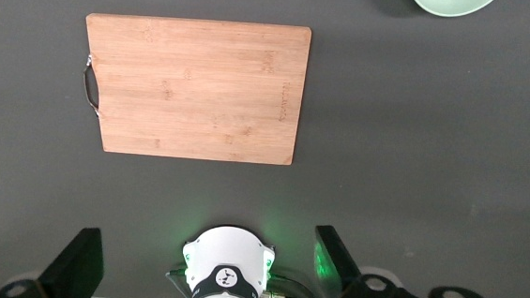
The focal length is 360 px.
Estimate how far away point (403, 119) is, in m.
0.591
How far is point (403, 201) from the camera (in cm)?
66.5
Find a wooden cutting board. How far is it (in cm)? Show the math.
Location: (195, 89)
Opposite edges: (97, 82), (301, 96)
Apparent size = √((301 − 97)² + (96 − 82)²) = 204 px
Actual size ≈ 32.4 cm
Depth = focal length × actual size ÷ apparent size = 360 × 32.4 ÷ 204 = 57.2 cm
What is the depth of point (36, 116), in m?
0.623
